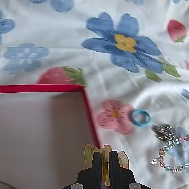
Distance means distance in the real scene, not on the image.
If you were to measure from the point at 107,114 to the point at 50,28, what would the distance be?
33.3 cm

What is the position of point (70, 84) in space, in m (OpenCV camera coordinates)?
(-0.053, -0.024, 0.349)

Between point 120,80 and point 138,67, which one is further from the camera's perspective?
point 138,67

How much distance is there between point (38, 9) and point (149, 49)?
0.41 metres

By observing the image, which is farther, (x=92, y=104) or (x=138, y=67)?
(x=138, y=67)

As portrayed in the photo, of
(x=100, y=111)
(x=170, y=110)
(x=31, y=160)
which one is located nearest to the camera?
(x=31, y=160)

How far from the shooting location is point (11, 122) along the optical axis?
229mm

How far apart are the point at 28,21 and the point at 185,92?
1.740ft

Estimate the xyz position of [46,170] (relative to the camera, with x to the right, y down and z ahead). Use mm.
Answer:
(-67, 100, 192)

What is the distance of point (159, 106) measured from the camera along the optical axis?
36.1 centimetres

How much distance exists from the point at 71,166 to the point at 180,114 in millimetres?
293

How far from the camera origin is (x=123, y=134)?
0.28 meters

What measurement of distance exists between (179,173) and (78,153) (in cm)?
18.9

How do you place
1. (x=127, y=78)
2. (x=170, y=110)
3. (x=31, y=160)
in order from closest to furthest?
(x=31, y=160) → (x=170, y=110) → (x=127, y=78)

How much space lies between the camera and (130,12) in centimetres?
53.9

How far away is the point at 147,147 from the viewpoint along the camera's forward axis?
0.27m

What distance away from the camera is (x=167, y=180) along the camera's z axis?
222 mm

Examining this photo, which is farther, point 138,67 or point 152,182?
point 138,67

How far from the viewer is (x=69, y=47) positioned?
44.8cm

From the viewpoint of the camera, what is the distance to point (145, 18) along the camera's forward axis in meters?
0.57

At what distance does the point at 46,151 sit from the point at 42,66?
226 mm

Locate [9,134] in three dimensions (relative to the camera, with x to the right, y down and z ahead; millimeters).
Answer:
(-130, 57, 214)

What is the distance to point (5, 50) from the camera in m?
0.38
